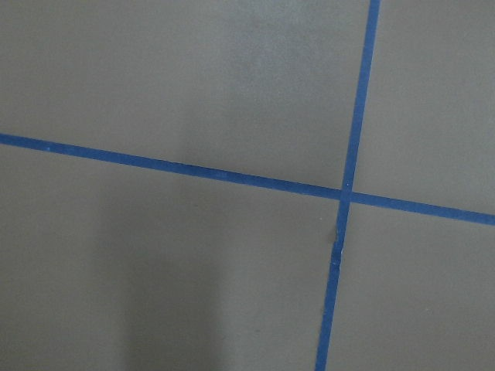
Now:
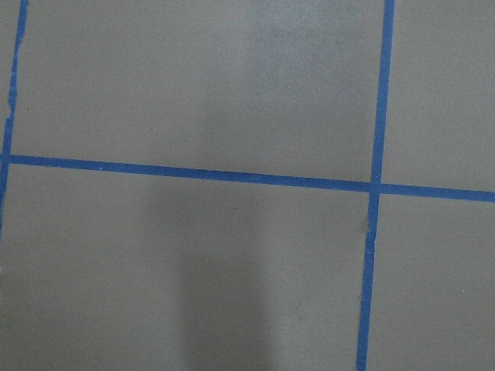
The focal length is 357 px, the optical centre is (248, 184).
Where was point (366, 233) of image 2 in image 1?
[334, 242]
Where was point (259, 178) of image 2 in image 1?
[225, 175]
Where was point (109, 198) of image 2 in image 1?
[54, 183]
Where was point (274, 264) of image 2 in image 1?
[234, 270]
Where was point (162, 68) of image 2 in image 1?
[128, 46]
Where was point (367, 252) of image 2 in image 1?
[333, 263]
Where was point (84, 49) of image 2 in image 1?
[43, 15]
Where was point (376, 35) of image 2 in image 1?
[358, 39]
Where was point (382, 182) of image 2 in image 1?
[353, 190]
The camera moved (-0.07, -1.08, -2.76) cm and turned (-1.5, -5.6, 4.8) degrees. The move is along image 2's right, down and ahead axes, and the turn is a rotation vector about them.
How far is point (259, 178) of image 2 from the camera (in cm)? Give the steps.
Match in image 1: (225, 175)
Lens distortion: small
Without the rotation = (225, 175) rotated by (1.5, 5.6, -4.8) degrees = (259, 166)
Parallax in y = 166 - 178 = -12 px
Pixels from centre = 166 - 184 = -18 px
Depth = (focal length * move down - pixels from centre * move ahead) / parallax = (357 * (-1.08) - (-18) * (-2.76)) / (-12) = (-385.56 - 49.68) / (-12) = -435.24 / (-12) = 36.3 cm
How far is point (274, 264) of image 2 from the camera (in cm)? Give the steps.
Match in image 1: (234, 270)
Lens distortion: small
Without the rotation = (234, 270) rotated by (1.5, 5.6, -4.8) degrees = (276, 260)
Parallax in y = 260 - 264 = -4 px, too small to triangulate
Depth ~ 36.5 cm
